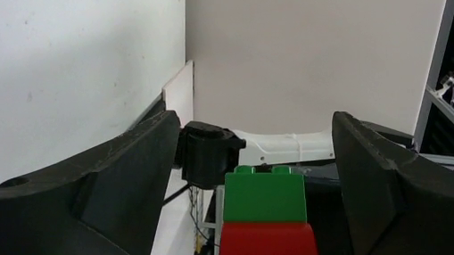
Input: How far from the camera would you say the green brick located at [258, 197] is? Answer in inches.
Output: 5.3in
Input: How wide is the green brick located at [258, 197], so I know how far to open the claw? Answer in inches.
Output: 0.7in
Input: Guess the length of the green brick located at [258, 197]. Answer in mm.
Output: 31mm
